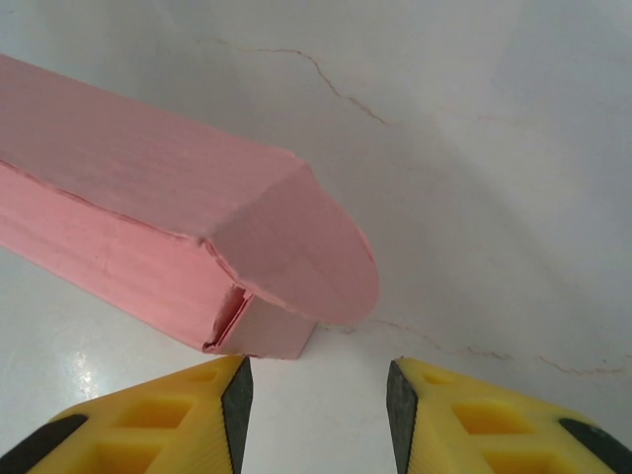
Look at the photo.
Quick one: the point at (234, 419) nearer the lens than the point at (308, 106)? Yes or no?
yes
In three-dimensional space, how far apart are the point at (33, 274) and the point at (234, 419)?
about 17.4 centimetres
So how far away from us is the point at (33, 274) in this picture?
about 19.6 centimetres
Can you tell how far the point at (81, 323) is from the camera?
about 18.6 centimetres
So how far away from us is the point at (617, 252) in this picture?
about 17.0 centimetres
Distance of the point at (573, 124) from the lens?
about 19.1 centimetres
